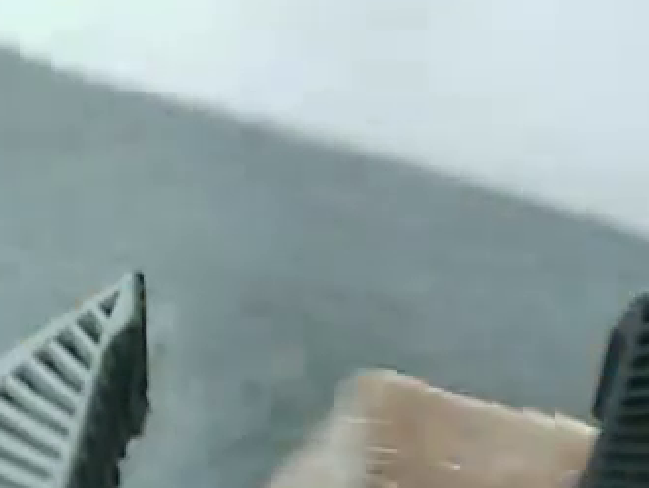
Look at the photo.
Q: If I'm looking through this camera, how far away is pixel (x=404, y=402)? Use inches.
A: 10.1 in.
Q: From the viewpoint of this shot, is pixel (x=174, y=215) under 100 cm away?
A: Yes.
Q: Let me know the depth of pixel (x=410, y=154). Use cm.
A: 48.9 cm.
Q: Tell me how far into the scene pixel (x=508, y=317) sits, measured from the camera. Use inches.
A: 18.3 in.
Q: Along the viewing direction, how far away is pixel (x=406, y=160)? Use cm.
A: 48.3 cm.
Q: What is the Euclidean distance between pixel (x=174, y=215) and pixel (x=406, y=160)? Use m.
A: 0.140 m.
